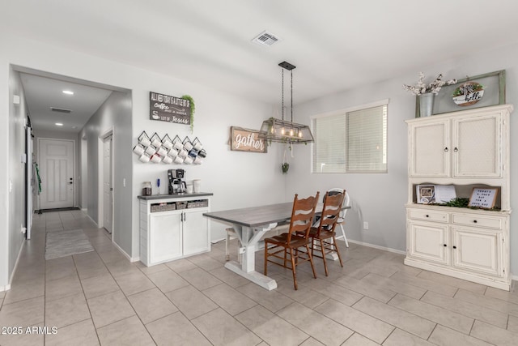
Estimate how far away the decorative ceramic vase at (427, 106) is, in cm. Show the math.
Opposite edges: (427, 92), (427, 116)
Physical size ≈ 30.9 cm
Size in pixels = 116 - 92 = 24 px
Focal length ≈ 260 px
Depth = focal length · physical size / size in pixels = 260 · 30.9 / 24 = 334.8 cm
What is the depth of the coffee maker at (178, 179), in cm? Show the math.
Opposite edges: (177, 168), (177, 194)
Physical size ≈ 37.2 cm
Size in pixels = 194 - 168 = 26 px
Depth = focal length · physical size / size in pixels = 260 · 37.2 / 26 = 372.0 cm
